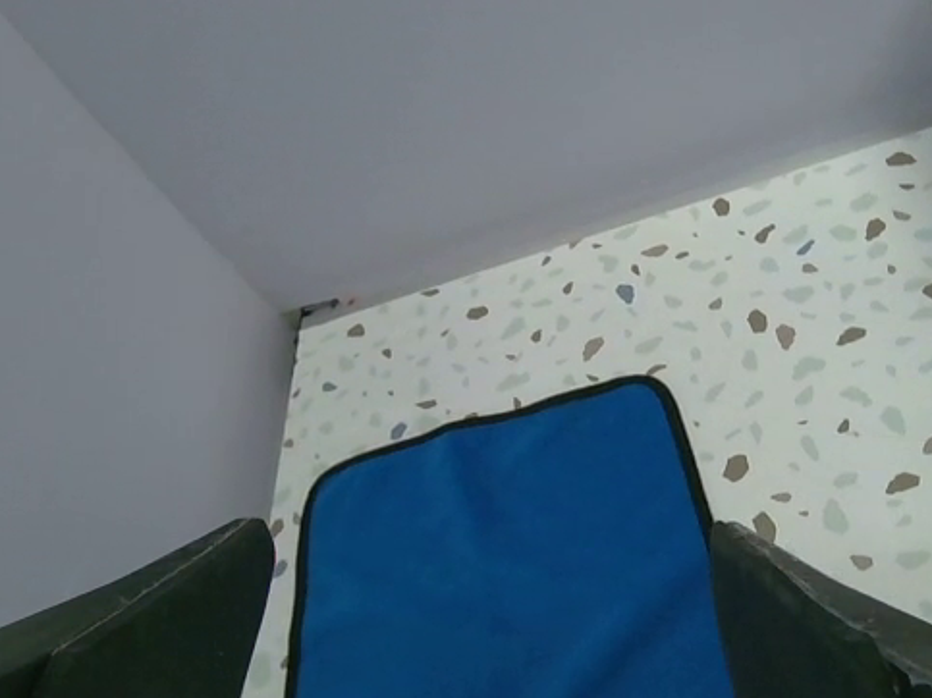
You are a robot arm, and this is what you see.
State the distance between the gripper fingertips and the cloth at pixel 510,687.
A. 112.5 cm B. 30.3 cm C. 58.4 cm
B

